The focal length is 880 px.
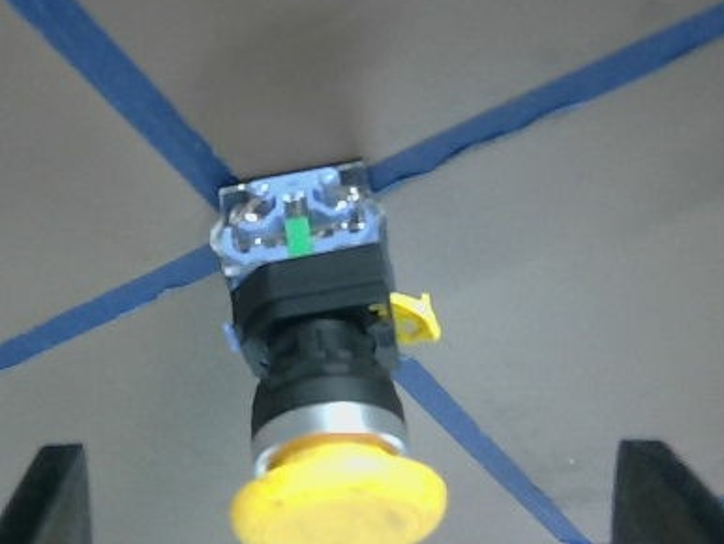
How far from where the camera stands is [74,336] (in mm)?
227

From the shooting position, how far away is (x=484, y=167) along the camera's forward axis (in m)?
0.198

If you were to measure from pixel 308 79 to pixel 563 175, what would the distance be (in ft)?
0.217

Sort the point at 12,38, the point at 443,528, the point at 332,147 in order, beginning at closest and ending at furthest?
1. the point at 12,38
2. the point at 332,147
3. the point at 443,528

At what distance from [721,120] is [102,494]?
0.732ft

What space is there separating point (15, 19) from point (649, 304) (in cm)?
17.8

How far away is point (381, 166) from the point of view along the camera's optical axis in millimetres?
193

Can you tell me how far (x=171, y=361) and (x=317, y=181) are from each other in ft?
0.271

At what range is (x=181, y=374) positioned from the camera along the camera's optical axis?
24.7 centimetres

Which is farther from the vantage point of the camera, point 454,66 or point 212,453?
point 212,453

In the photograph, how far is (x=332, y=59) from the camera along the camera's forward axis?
0.169 metres

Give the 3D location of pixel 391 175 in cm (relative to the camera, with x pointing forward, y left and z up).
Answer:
(19.6, -0.6, 2.2)

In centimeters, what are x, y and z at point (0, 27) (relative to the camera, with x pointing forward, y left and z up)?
(15.3, 6.5, 4.4)

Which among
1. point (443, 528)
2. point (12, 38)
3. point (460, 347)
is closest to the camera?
point (12, 38)

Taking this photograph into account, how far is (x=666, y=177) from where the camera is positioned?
0.208 meters

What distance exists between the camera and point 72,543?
13.3 cm

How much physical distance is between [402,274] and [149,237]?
0.065 meters

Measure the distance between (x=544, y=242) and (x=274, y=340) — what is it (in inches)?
3.28

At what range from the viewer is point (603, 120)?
19.1cm

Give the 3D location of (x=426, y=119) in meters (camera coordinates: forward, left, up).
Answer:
(0.184, -0.013, 0.032)

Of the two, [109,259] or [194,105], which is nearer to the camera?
[194,105]

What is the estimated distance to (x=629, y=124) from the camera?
0.193 metres

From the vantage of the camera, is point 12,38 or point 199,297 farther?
point 199,297
